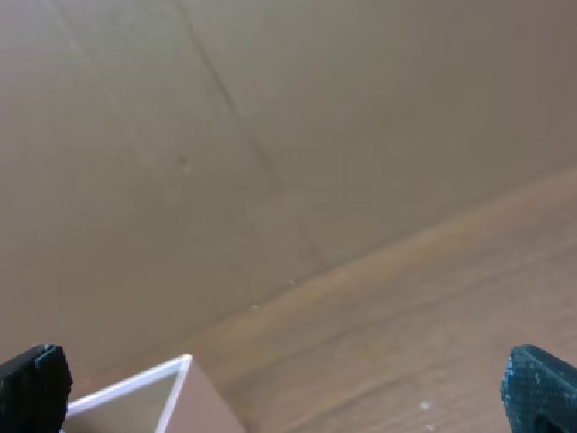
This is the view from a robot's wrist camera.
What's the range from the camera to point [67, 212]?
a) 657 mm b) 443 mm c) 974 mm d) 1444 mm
a
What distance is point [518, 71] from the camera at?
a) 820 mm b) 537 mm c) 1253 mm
b
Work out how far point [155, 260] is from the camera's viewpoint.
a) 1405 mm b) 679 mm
b
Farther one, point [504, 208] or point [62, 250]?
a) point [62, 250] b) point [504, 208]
a
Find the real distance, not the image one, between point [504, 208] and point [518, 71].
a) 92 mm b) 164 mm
b
